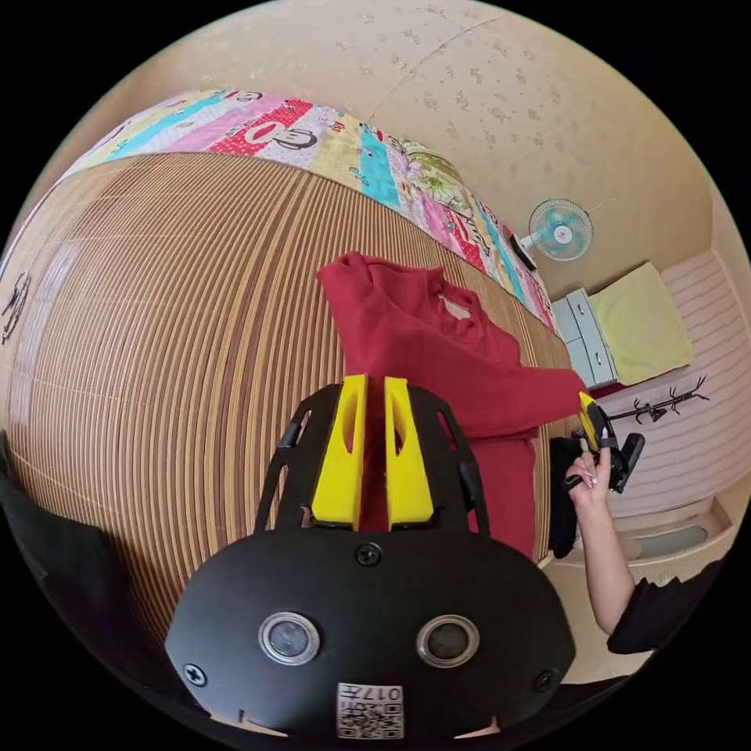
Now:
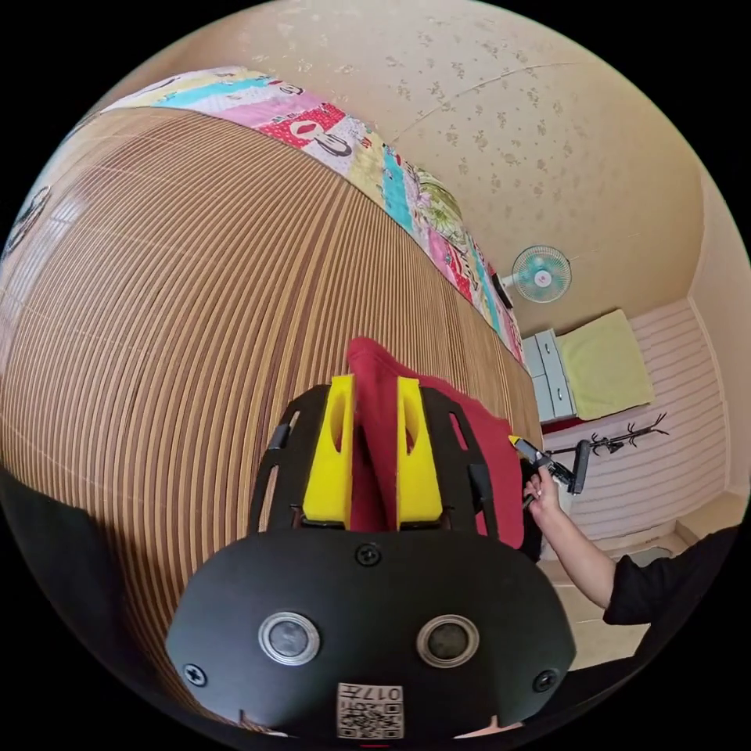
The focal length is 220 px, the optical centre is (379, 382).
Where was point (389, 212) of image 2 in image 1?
[365, 192]
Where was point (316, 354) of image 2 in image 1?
[274, 367]
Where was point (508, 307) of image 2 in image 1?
[532, 269]
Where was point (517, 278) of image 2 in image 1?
[536, 237]
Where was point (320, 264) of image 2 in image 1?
[276, 268]
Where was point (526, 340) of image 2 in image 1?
[556, 303]
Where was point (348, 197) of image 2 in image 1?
[310, 188]
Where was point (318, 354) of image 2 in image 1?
[276, 366]
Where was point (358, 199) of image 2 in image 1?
[323, 187]
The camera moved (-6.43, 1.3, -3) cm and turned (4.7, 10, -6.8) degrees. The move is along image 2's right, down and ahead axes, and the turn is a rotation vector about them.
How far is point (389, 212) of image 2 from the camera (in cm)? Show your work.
In image 1: (365, 192)
Lens distortion: too large to triangulate
Estimated depth ≈ 40.2 cm
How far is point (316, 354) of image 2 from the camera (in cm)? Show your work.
In image 1: (274, 367)
Lens distortion: too large to triangulate
Estimated depth ≈ 19.3 cm
